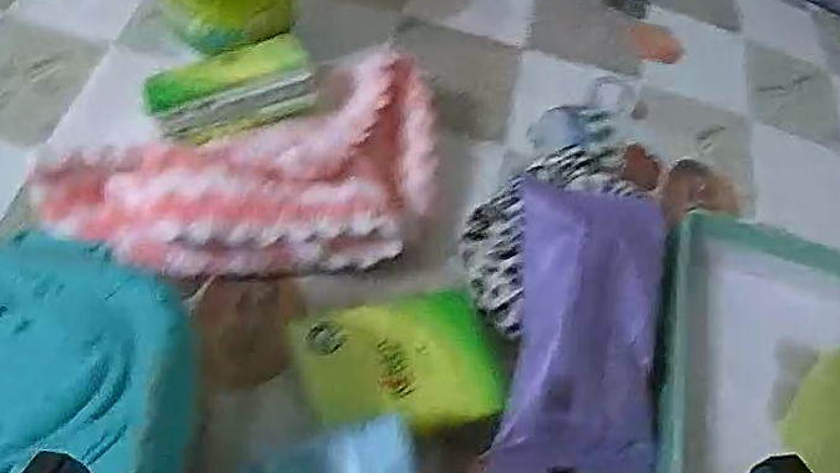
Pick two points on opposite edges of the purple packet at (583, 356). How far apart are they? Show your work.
True size ≈ 9.3 cm
Endpoints: (570, 470), (602, 194)
Size in pixels = √((602 - 570)² + (470 - 194)²) = 278 px
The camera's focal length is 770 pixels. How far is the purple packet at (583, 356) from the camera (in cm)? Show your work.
Distance from the camera = focal length × true size / size in pixels = 770 × 9.3 / 278 = 25.8 cm
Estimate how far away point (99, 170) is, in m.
0.256
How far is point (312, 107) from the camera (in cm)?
28.7
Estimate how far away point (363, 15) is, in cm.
36.3
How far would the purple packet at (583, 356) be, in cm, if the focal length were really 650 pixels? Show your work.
Distance from the camera = focal length × true size / size in pixels = 650 × 9.3 / 278 = 21.7 cm
